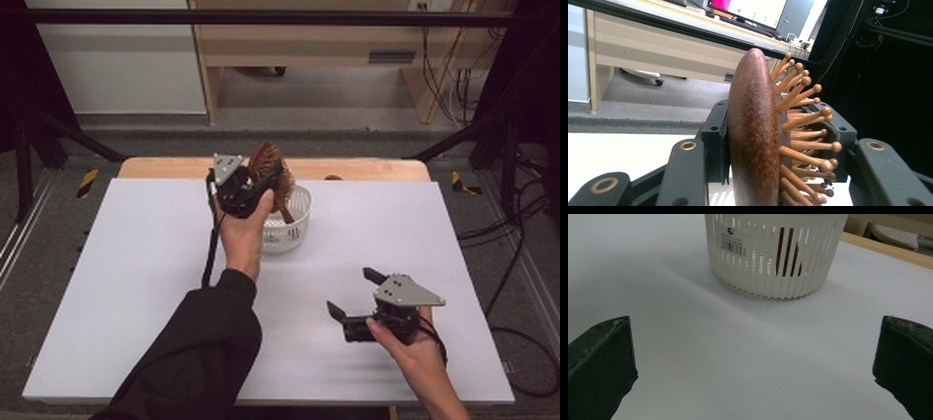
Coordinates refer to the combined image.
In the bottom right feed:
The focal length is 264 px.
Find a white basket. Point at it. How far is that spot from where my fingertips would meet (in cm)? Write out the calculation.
Where the fingertips would meet: pixel (751, 324), depth: about 11.2 cm
White basket: pixel (777, 242), depth: about 24.1 cm
Forward = object depth - fingertip depth = 24.1 - 11.2 = 12.9 cm
Right of the fingertips: about 3.4 cm
Down from the fingertips: about -6.8 cm
Distance = sqrt(forward^2 + right^2 + down^2) = sqrt(12.9^2 + 3.4^2 + (-6.8)^2) = 15.0 cm
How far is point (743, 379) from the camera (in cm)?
20.3
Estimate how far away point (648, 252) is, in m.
0.37
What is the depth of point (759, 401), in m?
0.19
